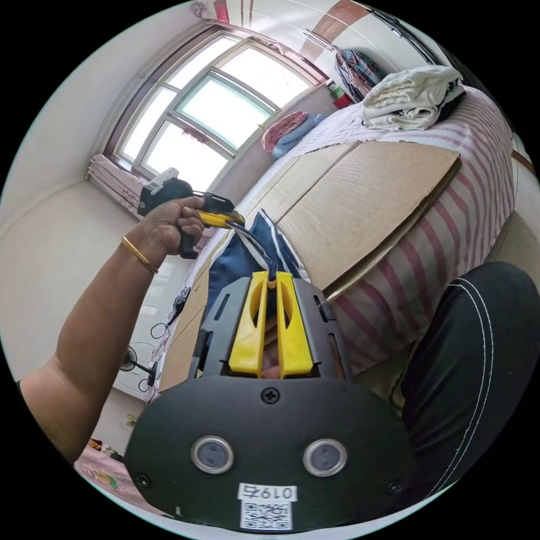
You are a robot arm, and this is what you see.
farther one between the spot at pixel column 387, row 225 and the spot at pixel column 165, row 165: spot at pixel column 165, row 165
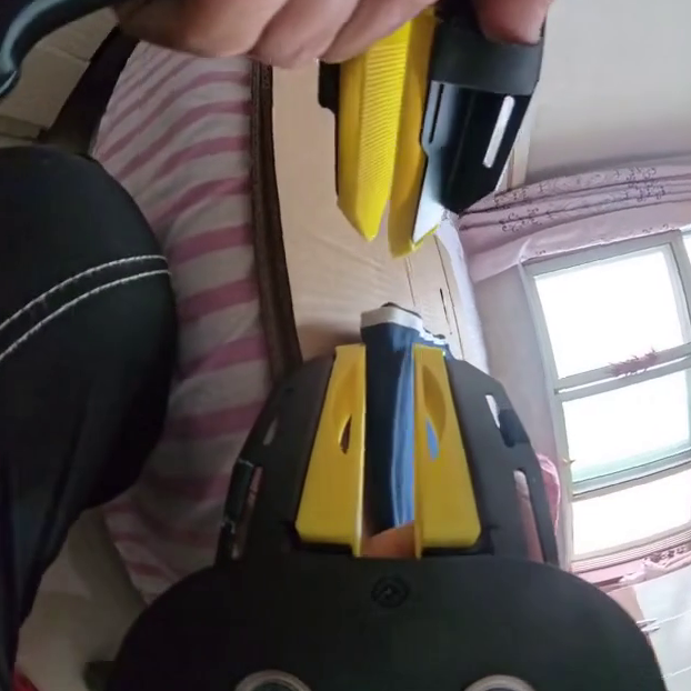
farther one between the spot at pixel column 516, row 329 and the spot at pixel column 600, row 111: spot at pixel column 516, row 329
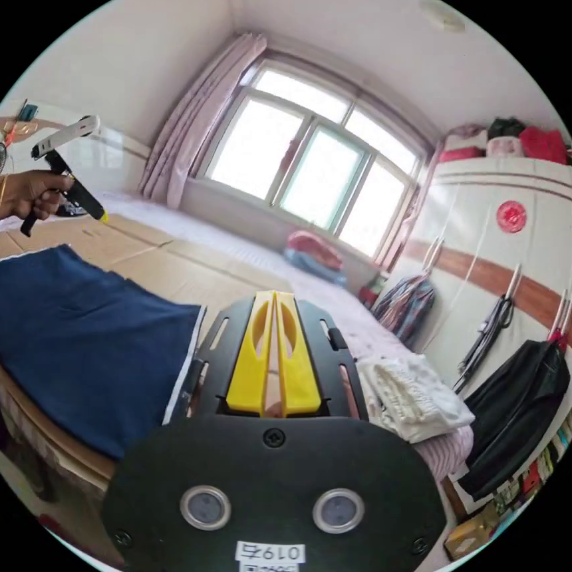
farther one between the spot at pixel column 322, row 276 and the spot at pixel column 406, row 367: spot at pixel column 322, row 276
